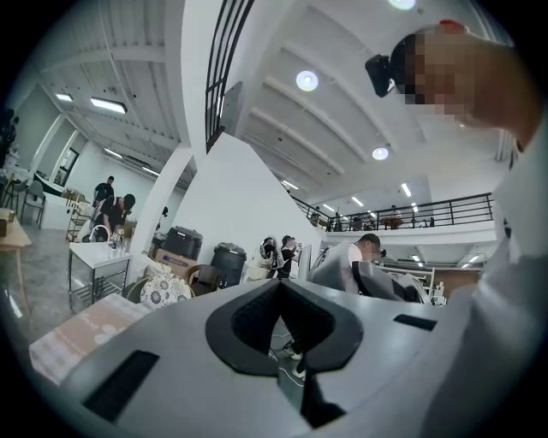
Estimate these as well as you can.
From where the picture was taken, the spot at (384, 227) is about 4.203 m away.
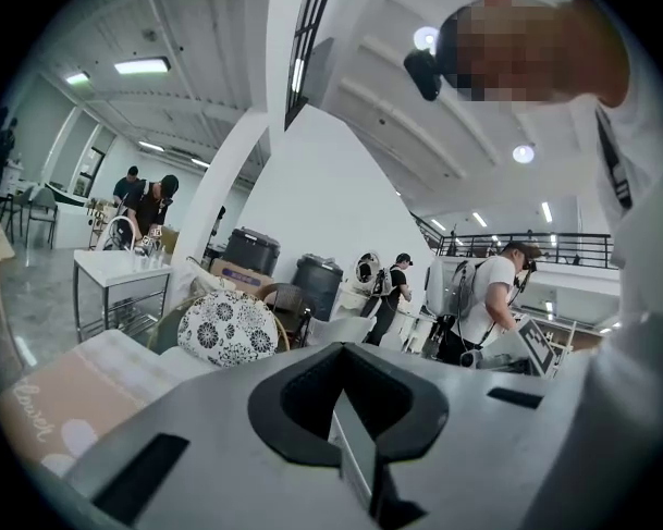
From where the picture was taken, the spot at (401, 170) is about 5.370 m away.
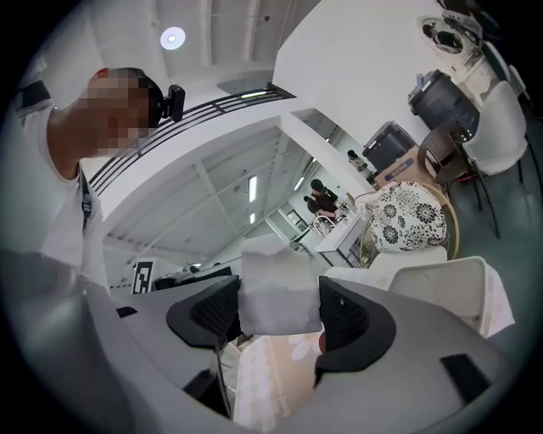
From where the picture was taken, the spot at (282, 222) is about 5.317 m away.
